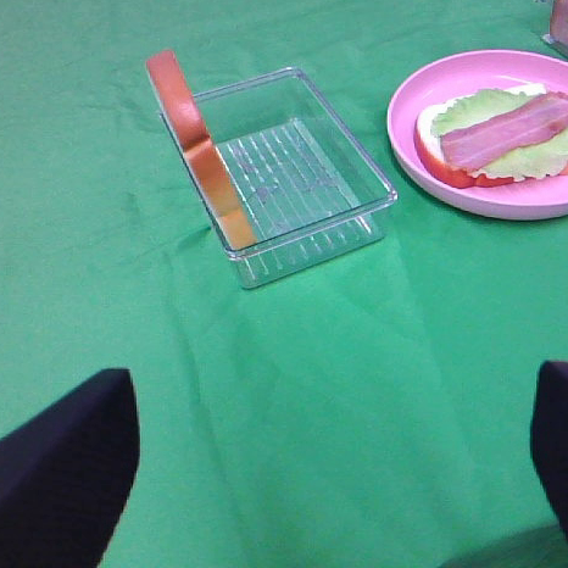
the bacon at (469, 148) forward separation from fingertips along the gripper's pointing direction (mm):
389
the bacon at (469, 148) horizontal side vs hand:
right
